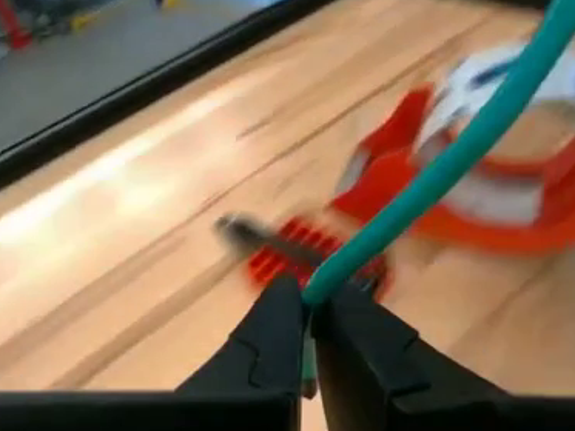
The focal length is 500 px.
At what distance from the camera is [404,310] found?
0.245 metres

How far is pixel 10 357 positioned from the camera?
0.835ft

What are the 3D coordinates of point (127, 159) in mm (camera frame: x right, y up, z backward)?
(-120, 42, -366)

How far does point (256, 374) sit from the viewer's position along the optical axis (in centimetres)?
6.2

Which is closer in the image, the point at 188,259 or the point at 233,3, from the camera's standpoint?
the point at 188,259

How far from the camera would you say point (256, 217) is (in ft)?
0.996

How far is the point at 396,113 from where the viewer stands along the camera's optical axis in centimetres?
27.3

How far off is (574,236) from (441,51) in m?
0.231

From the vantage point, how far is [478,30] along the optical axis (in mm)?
425

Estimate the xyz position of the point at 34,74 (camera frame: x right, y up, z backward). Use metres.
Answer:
(-1.240, 0.690, -2.350)

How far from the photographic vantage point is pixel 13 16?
110.00 inches

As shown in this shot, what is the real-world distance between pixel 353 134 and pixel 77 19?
294.2cm

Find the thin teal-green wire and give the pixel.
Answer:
(481, 119)

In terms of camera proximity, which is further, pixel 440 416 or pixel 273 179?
pixel 273 179

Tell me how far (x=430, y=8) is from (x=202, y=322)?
36.6 cm

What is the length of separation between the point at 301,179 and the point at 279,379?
26.6 centimetres

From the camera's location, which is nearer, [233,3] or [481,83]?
[481,83]

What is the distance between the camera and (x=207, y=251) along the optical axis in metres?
0.290
